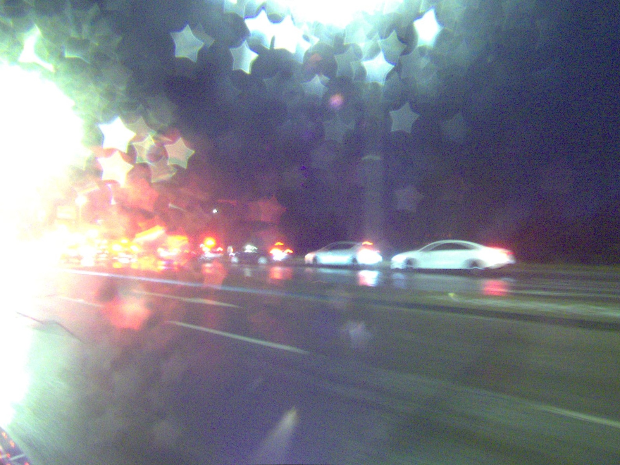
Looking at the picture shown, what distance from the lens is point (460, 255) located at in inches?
643

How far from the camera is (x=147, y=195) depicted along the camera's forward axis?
44.6 m

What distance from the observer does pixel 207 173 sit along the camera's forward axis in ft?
122

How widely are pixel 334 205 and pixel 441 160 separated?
35.8 ft

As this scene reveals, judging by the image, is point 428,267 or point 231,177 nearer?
point 428,267

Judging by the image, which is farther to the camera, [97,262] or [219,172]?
[219,172]

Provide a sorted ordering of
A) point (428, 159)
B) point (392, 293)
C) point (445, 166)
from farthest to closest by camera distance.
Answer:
point (428, 159) → point (445, 166) → point (392, 293)

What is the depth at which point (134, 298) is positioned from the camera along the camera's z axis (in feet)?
35.0

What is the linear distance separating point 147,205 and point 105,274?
26.7m

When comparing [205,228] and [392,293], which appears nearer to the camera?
[392,293]

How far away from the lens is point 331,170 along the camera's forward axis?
38471 mm

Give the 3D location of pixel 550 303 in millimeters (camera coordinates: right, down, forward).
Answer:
(4348, 1254, 7243)

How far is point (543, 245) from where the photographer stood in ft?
133

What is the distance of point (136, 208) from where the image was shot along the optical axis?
41134mm

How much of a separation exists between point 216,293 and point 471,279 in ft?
34.5

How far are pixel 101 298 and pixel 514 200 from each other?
30.8 meters

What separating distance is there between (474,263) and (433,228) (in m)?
18.9

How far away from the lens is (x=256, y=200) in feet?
172

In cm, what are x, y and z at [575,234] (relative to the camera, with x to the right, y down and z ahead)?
(3415, 20, 5150)

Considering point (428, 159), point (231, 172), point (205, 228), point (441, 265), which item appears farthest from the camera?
point (205, 228)

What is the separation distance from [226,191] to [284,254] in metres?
15.7

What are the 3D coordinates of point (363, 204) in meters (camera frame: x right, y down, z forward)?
(5.34, -2.71, 39.02)

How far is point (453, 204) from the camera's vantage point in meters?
30.6
